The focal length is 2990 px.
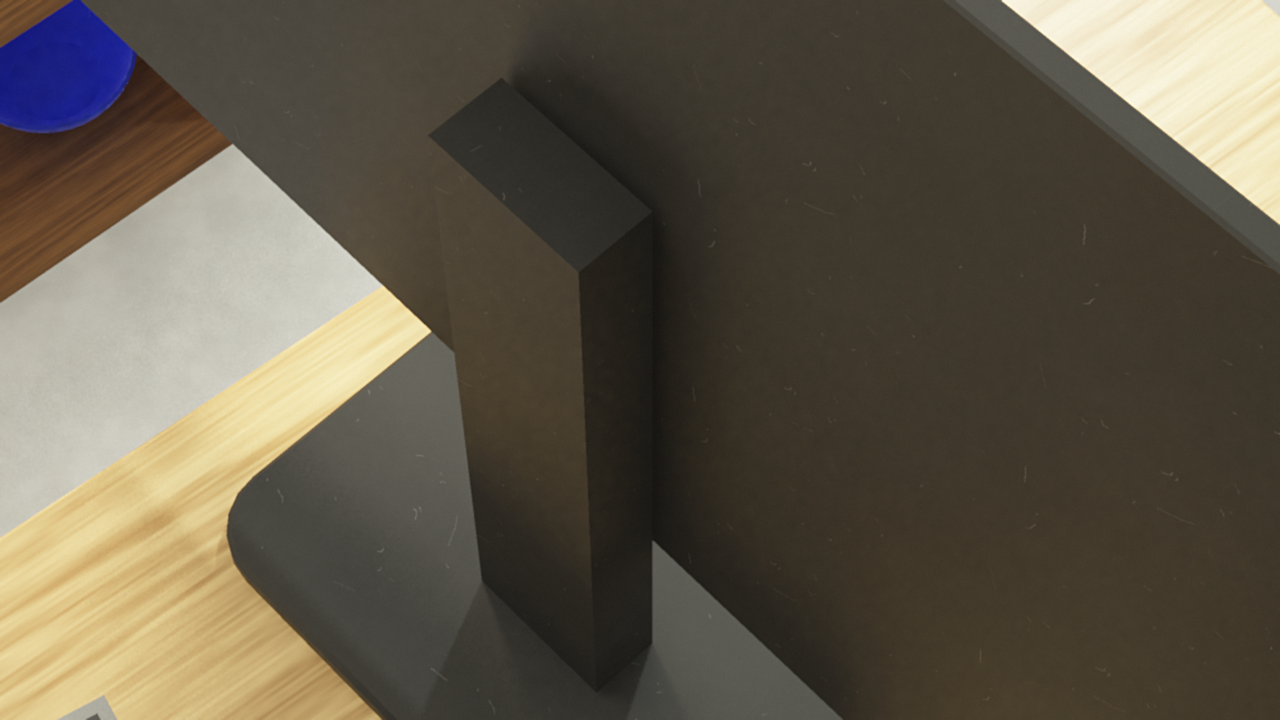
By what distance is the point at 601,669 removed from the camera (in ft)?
3.13

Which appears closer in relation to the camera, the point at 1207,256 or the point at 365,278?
the point at 1207,256

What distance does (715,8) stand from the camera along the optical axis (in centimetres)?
64.1

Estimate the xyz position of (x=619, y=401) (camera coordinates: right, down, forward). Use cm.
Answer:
(-0.6, 1.1, 80.7)

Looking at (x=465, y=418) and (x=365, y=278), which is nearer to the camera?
(x=465, y=418)

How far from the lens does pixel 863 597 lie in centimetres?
80.3

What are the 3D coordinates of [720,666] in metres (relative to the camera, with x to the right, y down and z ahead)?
(0.026, 0.099, 0.970)

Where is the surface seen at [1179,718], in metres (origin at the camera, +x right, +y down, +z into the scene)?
(0.125, 0.083, 0.695)

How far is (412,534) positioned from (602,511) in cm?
15.3

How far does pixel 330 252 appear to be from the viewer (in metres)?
2.06

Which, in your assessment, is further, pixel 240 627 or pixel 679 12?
pixel 240 627

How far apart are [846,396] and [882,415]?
0.51 inches

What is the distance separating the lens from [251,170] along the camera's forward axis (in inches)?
82.44

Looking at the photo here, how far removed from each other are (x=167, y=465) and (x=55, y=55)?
1.16m

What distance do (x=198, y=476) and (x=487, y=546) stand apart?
0.12m

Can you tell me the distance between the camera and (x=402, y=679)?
0.97m

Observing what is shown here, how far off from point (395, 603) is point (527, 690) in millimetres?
54

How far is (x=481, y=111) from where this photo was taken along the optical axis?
2.465ft

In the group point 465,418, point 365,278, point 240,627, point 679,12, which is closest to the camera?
point 679,12

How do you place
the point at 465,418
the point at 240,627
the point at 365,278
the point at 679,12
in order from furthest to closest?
the point at 365,278
the point at 240,627
the point at 465,418
the point at 679,12

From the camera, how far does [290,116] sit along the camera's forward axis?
91.3 cm

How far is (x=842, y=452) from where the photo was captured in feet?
2.45

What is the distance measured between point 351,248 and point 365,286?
3.611ft
